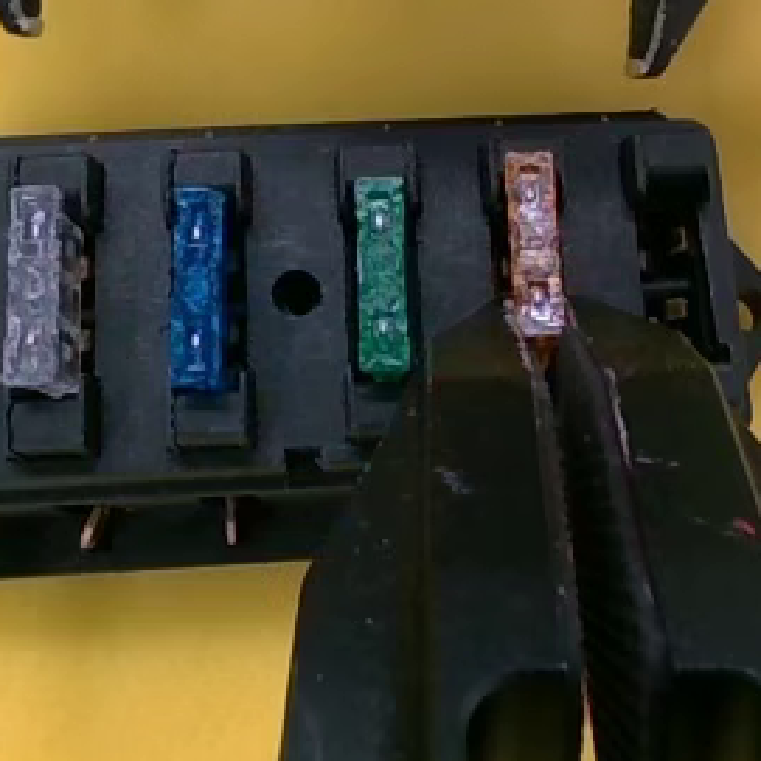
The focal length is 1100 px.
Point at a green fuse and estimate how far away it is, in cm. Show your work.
Location: (380, 346)
Endpoints: (378, 177), (385, 377)
Apparent size = sqrt((385 - 378)^2 + (377 - 177)^2) = 200 px
True size ≈ 2.0 cm
Depth = focal length * true size / apparent size = 1100 * 2.0 / 200 = 11.0 cm
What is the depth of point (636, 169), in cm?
11.3
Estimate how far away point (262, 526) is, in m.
0.121
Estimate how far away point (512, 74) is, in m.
0.146
